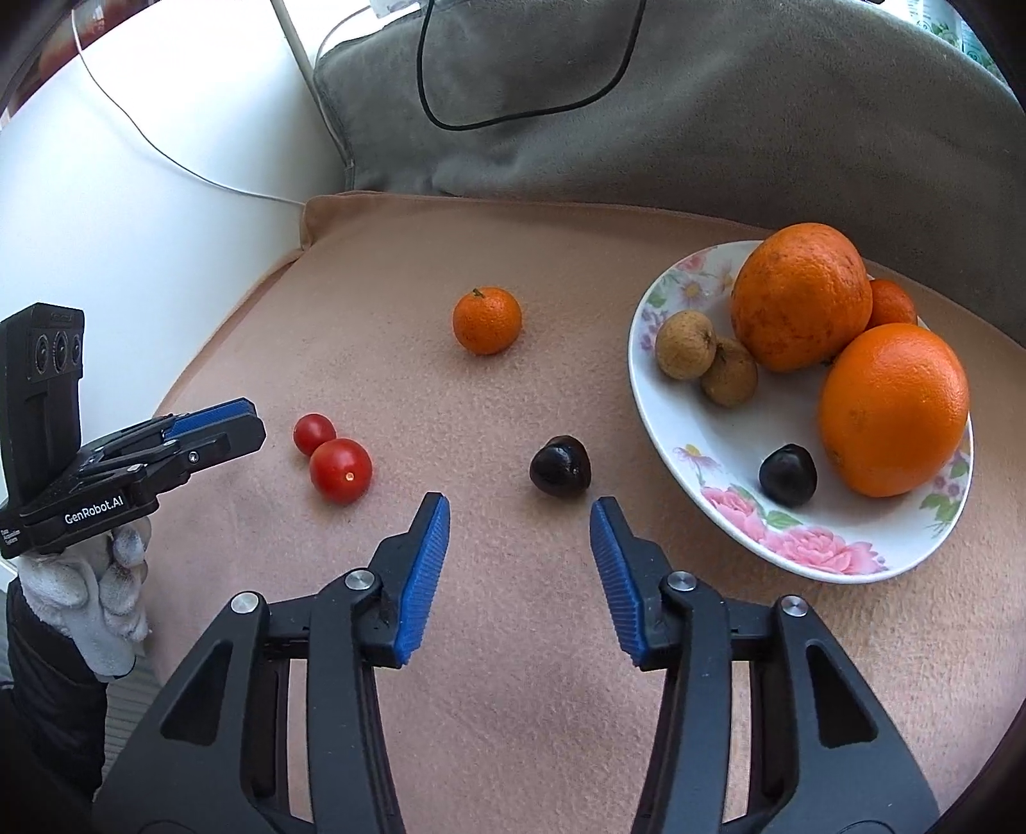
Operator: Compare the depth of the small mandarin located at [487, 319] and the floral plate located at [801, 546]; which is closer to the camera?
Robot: The floral plate
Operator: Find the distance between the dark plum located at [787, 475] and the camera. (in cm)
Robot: 11.7 cm
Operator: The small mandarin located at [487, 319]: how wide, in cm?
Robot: 3.7 cm
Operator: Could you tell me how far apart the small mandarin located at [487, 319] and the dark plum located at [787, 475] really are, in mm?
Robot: 153 mm
